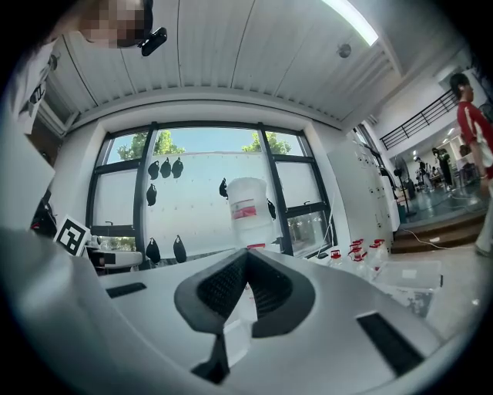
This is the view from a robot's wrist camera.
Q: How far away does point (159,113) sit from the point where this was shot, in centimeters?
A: 126 cm
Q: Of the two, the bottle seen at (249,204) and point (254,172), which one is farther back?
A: point (254,172)
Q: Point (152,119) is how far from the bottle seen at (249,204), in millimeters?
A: 2010 mm
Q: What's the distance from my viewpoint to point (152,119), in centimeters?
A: 131 cm
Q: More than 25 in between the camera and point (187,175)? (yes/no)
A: yes
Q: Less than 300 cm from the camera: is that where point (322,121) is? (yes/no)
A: yes
